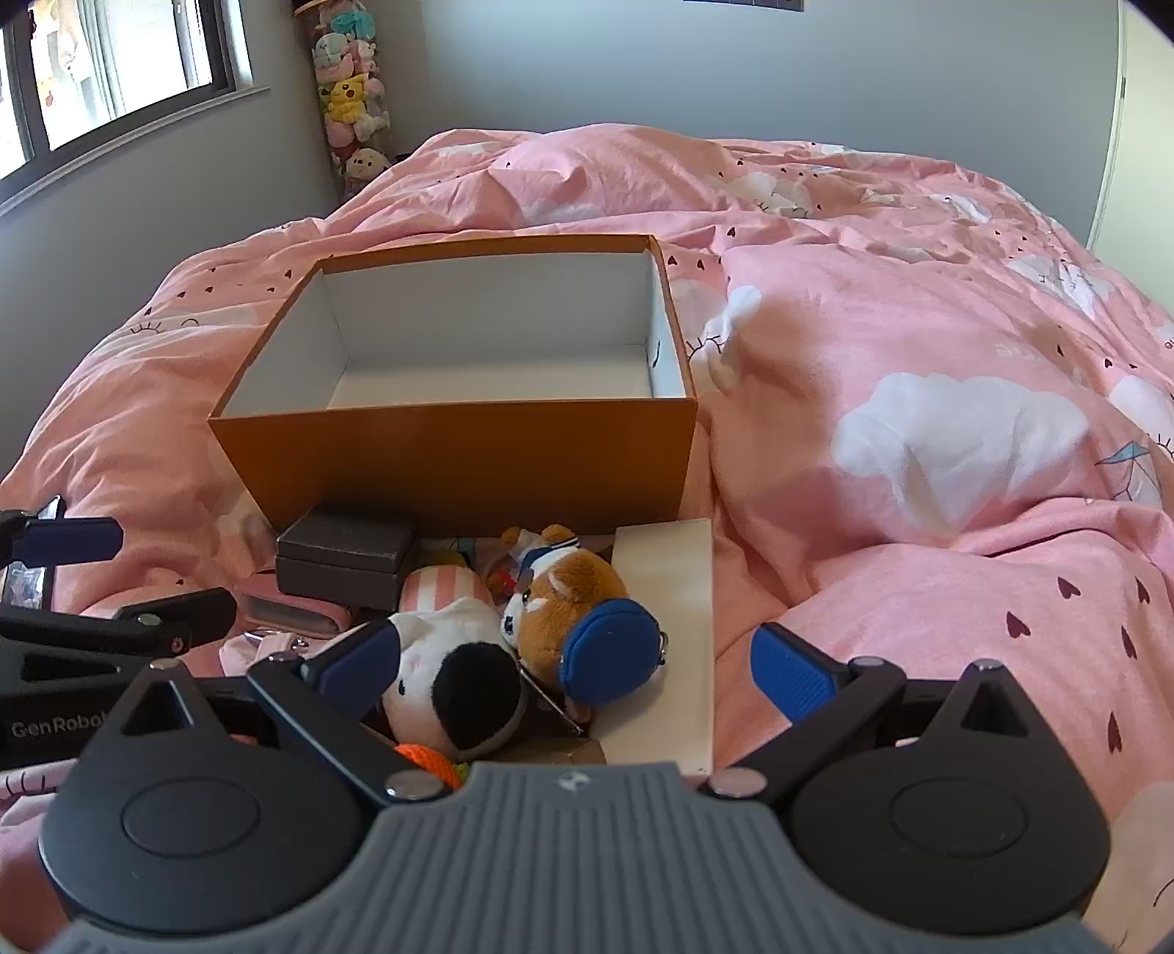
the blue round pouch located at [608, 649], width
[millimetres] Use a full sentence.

A gripper closing on the blue round pouch located at [608, 649] needs an opening of about 49 millimetres.

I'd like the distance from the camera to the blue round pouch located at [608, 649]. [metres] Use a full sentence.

The camera sees the blue round pouch located at [608, 649] at a depth of 0.220 metres.

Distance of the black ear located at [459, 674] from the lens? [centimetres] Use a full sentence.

Along the camera's viewing axis, the black ear located at [459, 674] is 21.8 centimetres out.

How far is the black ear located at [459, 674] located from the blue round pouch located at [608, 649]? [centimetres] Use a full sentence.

Going straight from the black ear located at [459, 674] to the blue round pouch located at [608, 649] covers 6.3 centimetres.

